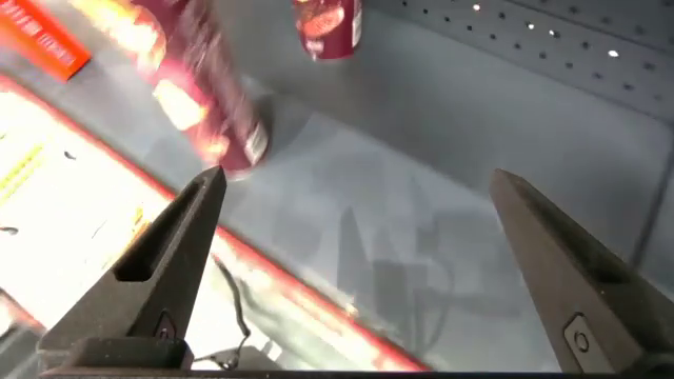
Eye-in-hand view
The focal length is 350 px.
> What depth does the camera see the surface at (x=207, y=202) at?
Approx. 4.2 inches.
> Point to the red shelf lip, then give the depth in inches. Don't guess: give 'not visible' if it isn't shown.
(x=263, y=274), 11.8 inches
